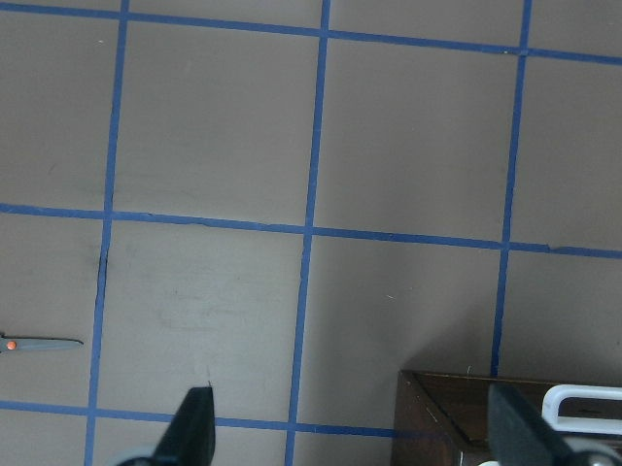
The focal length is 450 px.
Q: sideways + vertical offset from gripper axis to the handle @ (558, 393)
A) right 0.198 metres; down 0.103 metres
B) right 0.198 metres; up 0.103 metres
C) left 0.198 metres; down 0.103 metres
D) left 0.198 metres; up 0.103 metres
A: A
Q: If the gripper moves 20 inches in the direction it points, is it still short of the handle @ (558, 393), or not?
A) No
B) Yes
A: A
